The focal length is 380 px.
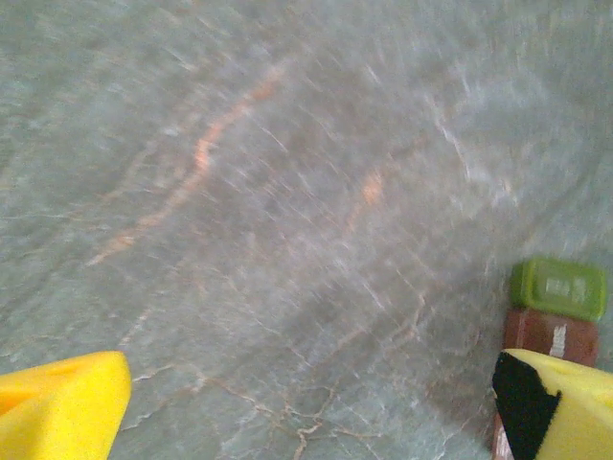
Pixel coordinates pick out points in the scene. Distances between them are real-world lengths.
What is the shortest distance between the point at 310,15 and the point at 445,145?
5.17 inches

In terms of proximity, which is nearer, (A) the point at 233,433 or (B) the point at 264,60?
(A) the point at 233,433

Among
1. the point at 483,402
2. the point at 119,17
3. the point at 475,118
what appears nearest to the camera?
the point at 483,402

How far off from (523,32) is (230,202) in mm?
230

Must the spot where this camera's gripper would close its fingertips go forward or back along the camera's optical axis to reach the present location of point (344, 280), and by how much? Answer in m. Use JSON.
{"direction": "forward", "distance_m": 0.137}

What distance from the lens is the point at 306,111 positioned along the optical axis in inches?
9.88

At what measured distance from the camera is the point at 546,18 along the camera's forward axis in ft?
0.84

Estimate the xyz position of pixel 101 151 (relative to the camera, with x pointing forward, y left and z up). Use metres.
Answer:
(0.252, 0.135, 0.053)

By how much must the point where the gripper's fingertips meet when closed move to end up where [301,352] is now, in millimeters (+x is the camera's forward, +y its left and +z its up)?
(131, 2, -38)

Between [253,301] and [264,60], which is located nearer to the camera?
[253,301]

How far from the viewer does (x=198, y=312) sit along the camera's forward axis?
23.1 centimetres

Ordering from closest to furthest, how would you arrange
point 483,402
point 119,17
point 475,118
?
1. point 483,402
2. point 475,118
3. point 119,17

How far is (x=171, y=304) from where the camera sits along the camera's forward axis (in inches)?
9.16

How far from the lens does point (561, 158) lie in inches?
9.36

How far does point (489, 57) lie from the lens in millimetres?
252

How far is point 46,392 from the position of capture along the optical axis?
69 mm

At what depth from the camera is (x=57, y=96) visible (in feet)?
0.86

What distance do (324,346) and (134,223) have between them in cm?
14.3

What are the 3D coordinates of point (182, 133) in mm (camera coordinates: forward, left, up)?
(252, 80, 65)

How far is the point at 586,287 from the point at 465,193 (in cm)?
8.2

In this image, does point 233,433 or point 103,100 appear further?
point 103,100

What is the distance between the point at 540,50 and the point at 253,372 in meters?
0.28

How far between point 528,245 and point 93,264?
272 mm

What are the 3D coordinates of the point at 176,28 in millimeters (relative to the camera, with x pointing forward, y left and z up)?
(267, 89, 145)

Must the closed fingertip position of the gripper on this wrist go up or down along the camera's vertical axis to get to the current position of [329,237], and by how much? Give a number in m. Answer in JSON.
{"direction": "up", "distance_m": 0.031}

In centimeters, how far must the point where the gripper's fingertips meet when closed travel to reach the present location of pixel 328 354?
13.6

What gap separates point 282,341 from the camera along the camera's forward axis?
22.6cm
